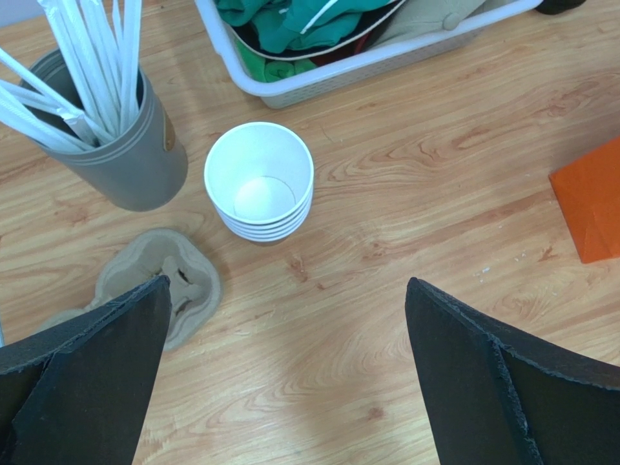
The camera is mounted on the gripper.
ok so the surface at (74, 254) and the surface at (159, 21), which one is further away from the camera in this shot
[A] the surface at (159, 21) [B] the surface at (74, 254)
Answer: [A]
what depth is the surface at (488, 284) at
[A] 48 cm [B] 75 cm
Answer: [A]
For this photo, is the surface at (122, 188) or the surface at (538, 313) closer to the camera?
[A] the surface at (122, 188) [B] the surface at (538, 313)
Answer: [A]
